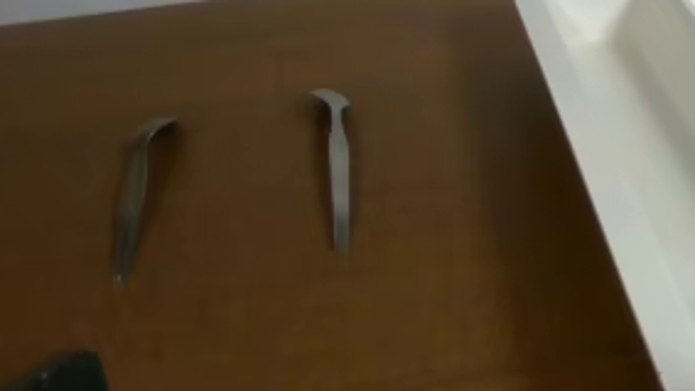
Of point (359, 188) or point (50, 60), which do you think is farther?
point (50, 60)

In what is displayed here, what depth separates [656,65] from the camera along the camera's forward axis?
44.0 cm

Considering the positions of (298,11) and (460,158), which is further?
(298,11)

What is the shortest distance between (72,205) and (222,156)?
7.6 cm

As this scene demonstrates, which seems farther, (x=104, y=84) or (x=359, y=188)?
(x=104, y=84)

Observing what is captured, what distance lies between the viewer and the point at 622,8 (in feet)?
1.541

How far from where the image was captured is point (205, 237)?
0.398 metres

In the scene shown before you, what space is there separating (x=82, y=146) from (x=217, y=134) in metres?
0.076

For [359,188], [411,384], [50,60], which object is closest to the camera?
[411,384]

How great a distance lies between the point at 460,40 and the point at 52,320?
282 mm

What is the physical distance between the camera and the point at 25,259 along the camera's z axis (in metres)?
0.409

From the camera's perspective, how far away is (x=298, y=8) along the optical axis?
1.920 feet

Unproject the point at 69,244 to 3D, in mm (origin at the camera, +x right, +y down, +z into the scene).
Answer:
(-128, 21, 411)

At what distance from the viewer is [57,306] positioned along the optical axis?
0.380 meters

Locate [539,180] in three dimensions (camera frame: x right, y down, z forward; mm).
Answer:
(94, -7, 385)

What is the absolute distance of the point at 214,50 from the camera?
55.0 cm

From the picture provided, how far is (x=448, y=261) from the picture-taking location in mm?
355

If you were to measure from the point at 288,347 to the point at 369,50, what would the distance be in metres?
0.243

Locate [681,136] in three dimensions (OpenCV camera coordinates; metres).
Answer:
(0.175, -0.030, 0.396)

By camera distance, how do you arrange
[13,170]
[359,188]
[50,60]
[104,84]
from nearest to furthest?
[359,188] < [13,170] < [104,84] < [50,60]

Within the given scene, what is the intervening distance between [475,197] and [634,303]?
5.45 inches

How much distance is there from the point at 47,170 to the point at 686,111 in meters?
0.345

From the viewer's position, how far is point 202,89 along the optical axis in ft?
1.673
